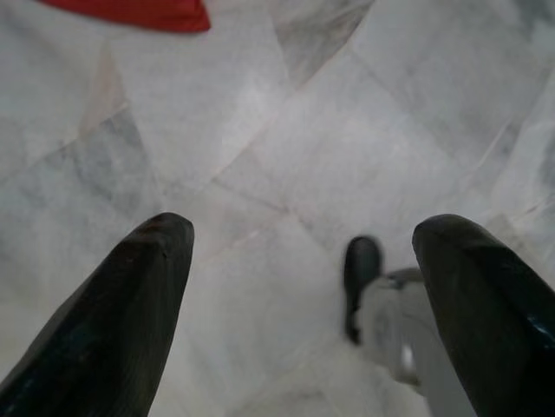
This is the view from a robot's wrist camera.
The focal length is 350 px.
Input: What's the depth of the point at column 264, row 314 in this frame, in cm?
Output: I'd estimate 64 cm.
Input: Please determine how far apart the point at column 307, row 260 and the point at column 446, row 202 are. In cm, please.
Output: About 27 cm.
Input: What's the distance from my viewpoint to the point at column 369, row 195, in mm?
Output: Approximately 626 mm.
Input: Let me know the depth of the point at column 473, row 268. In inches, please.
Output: It's 3 in away.
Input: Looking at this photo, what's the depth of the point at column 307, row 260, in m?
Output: That's 0.63 m.
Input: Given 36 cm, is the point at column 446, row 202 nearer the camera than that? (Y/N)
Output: N
